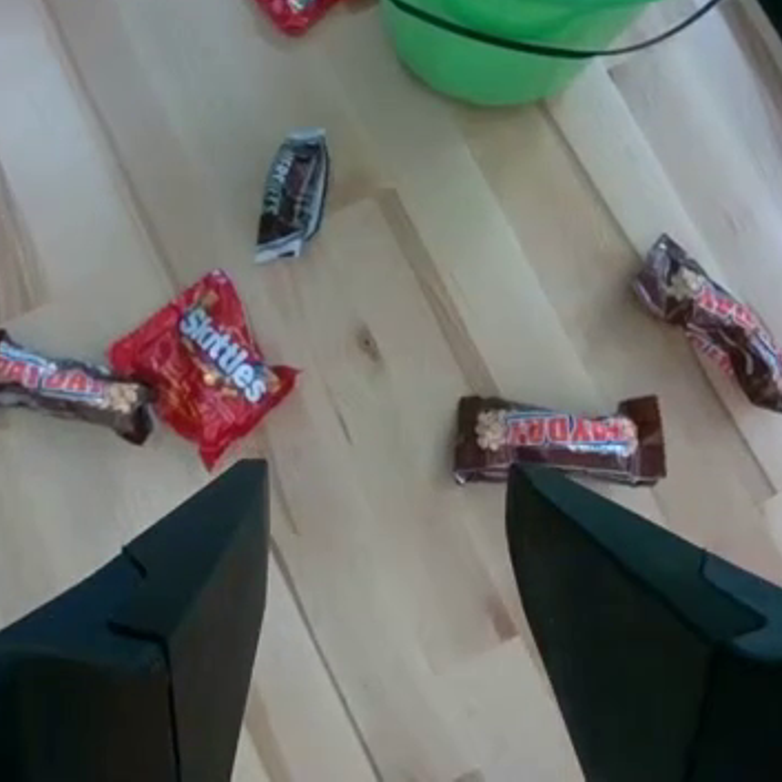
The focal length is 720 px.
(1) Suppose the left side of the image were blacked out. Would the part of the green bucket at (557, 16) be hidden?
A. no
B. yes
Solution: A
(2) From which side should air be blown at the green bucket at (557, 16) to move it toward the photo's middle, left or right?
A. right
B. left
Solution: A
